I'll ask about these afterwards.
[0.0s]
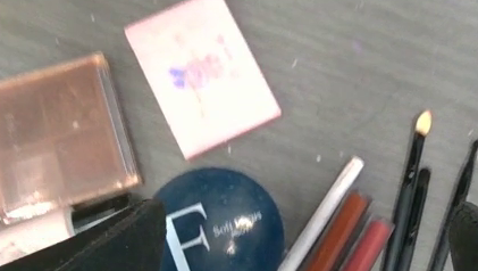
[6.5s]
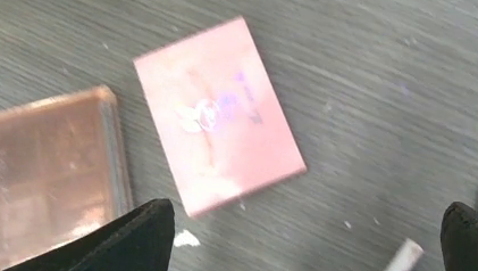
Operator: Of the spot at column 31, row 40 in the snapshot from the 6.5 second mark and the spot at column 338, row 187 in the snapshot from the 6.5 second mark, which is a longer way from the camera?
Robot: The spot at column 31, row 40 in the snapshot from the 6.5 second mark.
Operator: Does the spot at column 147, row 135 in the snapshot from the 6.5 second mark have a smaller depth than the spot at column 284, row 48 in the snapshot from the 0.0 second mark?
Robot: Yes.
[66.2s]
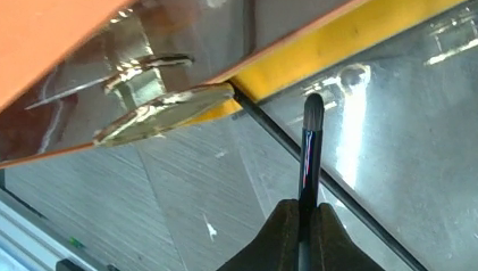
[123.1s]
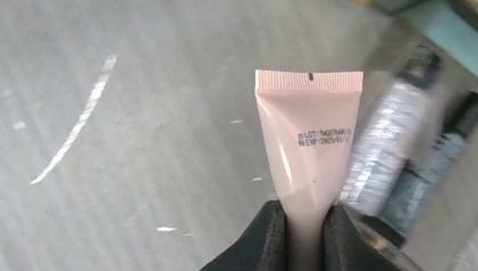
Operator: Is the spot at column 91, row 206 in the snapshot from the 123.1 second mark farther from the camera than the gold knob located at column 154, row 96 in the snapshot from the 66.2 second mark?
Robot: Yes.
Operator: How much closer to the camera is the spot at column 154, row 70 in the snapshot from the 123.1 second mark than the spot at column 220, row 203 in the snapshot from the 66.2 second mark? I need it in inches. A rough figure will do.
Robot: 5 inches.
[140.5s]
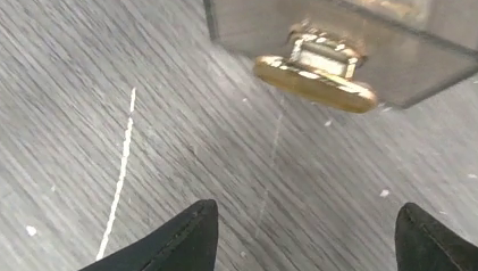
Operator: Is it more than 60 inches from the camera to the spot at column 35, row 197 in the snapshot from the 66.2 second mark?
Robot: No.
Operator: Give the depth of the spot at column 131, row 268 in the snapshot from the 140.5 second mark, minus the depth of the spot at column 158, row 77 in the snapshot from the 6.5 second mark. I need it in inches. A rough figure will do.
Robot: -5 inches.
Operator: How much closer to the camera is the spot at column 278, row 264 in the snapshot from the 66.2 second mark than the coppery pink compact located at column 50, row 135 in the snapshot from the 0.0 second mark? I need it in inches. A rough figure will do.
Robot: 6 inches.
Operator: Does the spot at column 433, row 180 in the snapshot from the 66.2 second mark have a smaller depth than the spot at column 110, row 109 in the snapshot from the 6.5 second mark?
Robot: No.
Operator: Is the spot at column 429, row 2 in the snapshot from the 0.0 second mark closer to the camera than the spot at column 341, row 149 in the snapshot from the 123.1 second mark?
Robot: No.
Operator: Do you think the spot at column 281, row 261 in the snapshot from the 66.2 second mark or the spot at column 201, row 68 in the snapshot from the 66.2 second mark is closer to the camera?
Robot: The spot at column 281, row 261 in the snapshot from the 66.2 second mark.
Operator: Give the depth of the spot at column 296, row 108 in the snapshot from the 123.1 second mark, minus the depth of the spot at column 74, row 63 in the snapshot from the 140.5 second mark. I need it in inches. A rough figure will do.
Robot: -2 inches.
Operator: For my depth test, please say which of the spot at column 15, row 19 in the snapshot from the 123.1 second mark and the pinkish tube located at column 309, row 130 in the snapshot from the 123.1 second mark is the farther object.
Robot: The spot at column 15, row 19 in the snapshot from the 123.1 second mark.
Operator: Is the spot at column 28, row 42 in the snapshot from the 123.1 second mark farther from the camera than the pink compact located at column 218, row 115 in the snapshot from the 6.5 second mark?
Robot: Yes.
